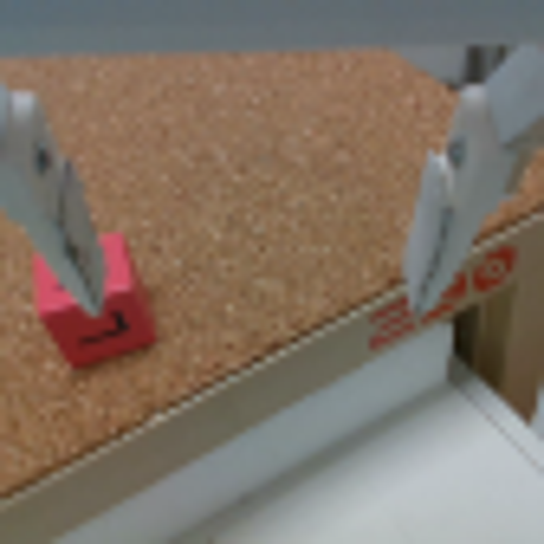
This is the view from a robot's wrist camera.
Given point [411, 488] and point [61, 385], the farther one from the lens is point [411, 488].
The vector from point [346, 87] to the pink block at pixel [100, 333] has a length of 21.1 centimeters.
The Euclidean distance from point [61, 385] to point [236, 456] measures 9.3 centimeters.
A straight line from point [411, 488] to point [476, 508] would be 3.1 centimeters long.
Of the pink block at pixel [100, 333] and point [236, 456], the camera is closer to the pink block at pixel [100, 333].
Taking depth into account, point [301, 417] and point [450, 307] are 8.7 centimeters apart.
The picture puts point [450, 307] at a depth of 31.2 centimeters.
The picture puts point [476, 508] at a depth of 32.6 centimeters.
